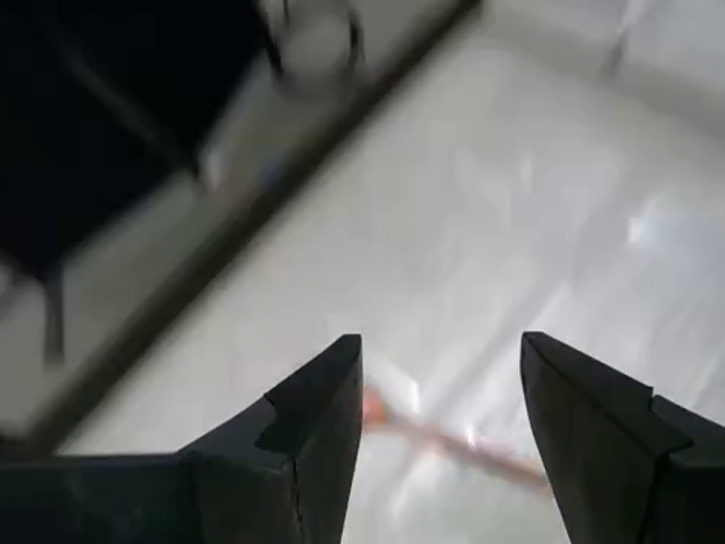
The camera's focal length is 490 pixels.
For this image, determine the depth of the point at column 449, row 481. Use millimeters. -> Maybe 266 millimeters.
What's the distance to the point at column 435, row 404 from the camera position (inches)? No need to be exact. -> Its depth is about 11 inches.
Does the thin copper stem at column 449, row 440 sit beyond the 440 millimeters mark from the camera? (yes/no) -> No
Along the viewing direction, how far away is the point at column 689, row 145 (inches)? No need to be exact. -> It's 12 inches away.
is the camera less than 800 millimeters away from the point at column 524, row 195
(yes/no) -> Yes
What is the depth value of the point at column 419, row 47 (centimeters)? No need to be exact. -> Maybe 39 centimeters.
